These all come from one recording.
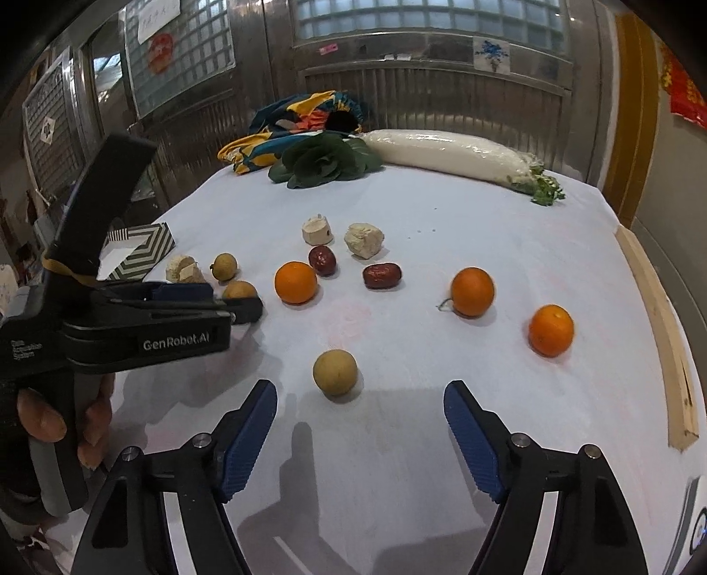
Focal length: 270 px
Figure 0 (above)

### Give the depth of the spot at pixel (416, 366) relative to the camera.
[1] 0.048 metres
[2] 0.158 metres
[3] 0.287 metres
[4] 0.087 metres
[2]

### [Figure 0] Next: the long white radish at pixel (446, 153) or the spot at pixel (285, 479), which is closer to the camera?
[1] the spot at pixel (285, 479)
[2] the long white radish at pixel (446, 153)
[1]

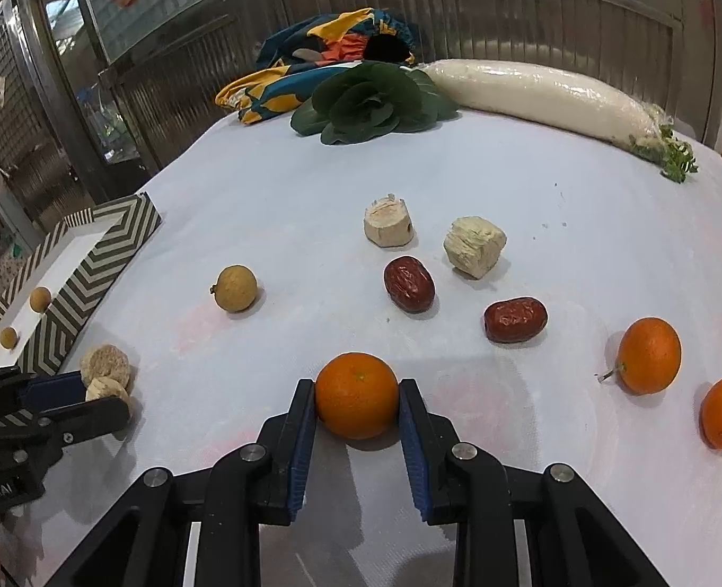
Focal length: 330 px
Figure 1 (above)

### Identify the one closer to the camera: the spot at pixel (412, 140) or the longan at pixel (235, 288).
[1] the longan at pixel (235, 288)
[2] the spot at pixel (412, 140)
[1]

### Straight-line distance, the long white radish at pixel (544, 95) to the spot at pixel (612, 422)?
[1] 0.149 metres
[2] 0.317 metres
[2]

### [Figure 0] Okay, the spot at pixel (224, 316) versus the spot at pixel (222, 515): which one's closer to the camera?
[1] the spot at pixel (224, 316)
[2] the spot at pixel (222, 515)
[2]

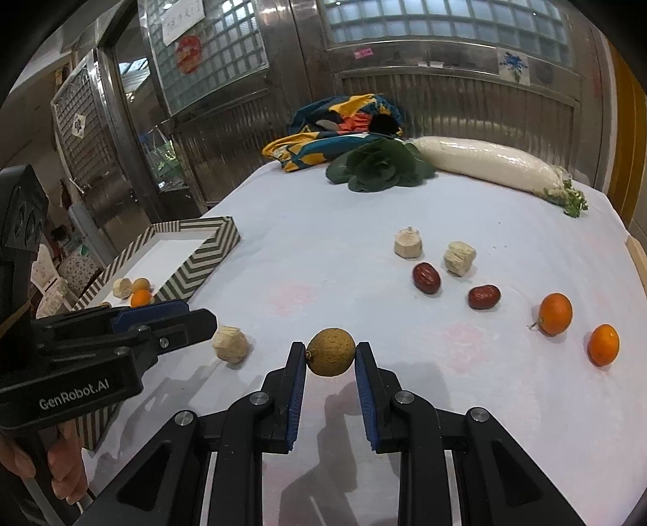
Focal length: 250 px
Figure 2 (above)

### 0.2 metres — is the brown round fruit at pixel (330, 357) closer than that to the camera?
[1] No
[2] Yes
[2]

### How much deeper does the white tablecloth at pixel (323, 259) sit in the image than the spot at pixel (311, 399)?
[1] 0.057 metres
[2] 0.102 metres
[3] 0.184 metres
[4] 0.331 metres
[2]

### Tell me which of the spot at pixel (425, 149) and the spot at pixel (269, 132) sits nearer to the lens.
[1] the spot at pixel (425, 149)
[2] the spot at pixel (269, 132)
[1]

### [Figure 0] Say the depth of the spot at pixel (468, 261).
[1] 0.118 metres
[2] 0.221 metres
[2]

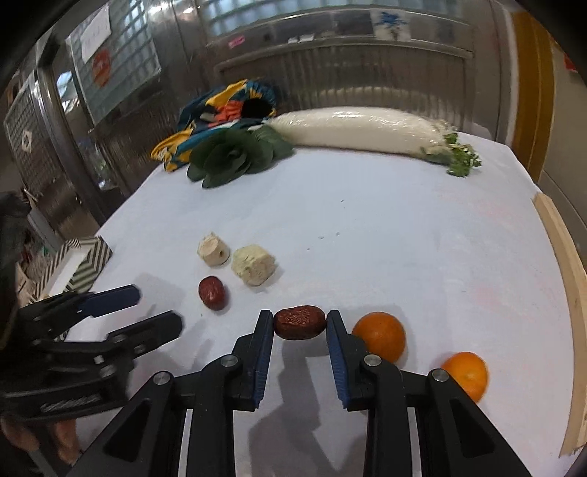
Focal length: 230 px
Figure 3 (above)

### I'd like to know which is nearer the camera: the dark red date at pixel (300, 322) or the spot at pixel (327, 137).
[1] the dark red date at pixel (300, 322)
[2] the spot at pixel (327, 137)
[1]

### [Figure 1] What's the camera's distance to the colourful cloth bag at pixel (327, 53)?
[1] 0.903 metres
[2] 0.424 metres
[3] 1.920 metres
[2]

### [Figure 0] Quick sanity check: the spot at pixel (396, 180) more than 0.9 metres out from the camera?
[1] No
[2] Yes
[1]

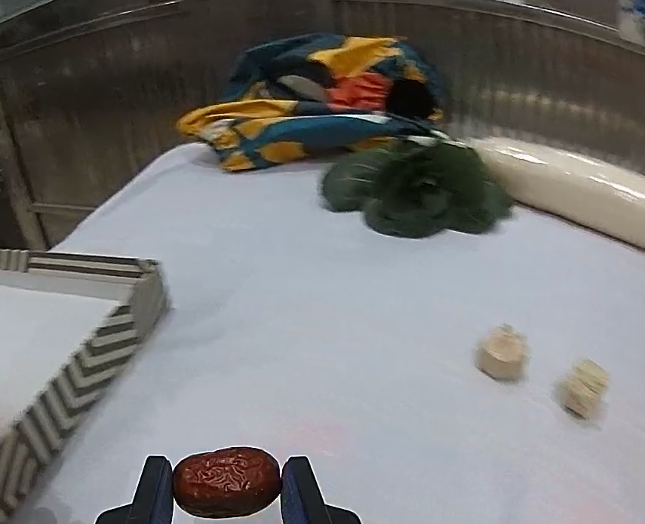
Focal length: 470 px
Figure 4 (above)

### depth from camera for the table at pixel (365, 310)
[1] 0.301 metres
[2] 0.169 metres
[1]

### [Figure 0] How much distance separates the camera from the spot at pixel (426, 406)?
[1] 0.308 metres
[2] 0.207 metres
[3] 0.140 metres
[3]

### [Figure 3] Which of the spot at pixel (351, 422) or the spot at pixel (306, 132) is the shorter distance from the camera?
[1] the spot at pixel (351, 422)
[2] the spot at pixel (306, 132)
[1]

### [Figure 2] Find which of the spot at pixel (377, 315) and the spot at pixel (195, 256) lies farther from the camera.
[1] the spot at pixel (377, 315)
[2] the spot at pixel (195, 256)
[2]

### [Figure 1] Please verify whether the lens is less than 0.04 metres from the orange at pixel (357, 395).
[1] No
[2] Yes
[1]

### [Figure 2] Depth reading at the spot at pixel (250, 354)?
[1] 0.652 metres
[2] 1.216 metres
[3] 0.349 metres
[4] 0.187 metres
[4]

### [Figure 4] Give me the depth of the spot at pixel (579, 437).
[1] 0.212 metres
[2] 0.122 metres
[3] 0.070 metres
[1]

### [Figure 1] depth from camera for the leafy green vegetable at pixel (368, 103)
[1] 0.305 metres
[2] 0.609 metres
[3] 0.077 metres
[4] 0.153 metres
[1]

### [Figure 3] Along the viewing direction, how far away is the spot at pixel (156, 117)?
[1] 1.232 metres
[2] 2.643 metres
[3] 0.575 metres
[3]

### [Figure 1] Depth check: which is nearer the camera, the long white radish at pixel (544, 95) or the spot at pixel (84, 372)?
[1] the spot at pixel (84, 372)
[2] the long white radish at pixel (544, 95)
[1]

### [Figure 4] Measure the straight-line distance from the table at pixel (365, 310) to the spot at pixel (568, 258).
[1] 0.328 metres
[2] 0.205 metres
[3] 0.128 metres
[2]

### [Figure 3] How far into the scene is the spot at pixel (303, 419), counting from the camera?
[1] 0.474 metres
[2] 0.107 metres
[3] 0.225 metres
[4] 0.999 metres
[2]

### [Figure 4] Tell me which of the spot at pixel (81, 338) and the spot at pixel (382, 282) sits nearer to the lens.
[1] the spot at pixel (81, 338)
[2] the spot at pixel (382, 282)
[1]

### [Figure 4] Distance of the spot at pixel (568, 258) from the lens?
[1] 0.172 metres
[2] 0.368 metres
[2]

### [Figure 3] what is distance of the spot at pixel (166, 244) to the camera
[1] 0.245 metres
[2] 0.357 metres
[1]

